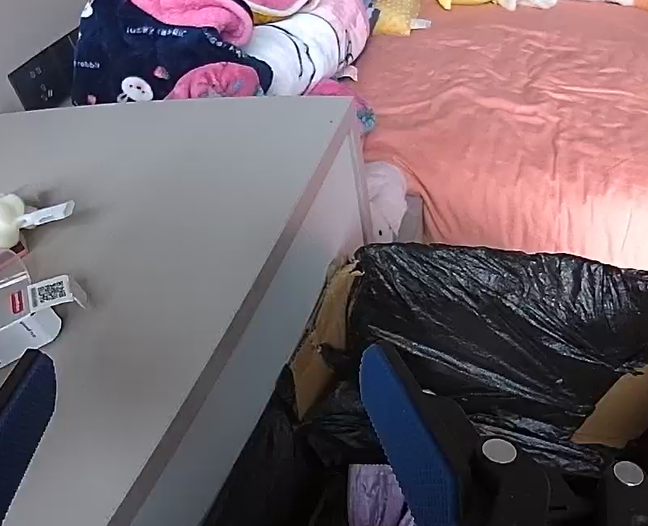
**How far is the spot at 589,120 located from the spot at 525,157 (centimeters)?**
18.8cm.

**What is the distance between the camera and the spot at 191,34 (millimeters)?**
545mm.

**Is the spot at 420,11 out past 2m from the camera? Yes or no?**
No.

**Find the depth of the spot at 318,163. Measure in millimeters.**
321mm.

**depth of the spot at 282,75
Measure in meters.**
0.686m.

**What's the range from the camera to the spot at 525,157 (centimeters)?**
74.8cm.

